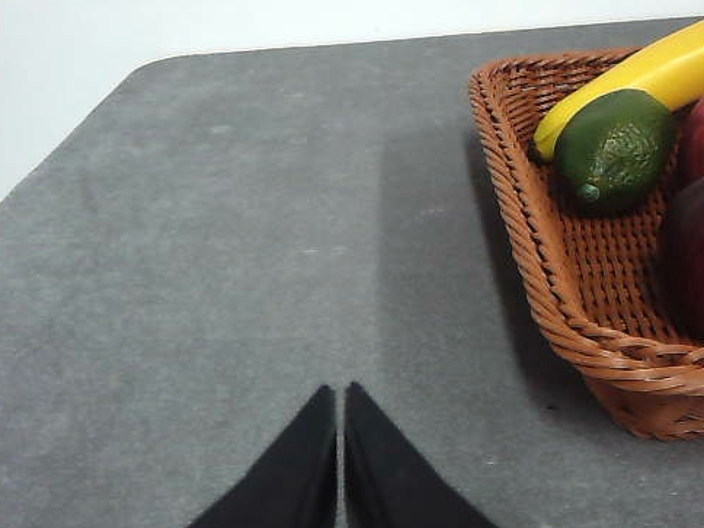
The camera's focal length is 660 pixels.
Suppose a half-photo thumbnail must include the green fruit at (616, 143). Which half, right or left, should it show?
Right
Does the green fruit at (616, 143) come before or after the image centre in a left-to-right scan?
After
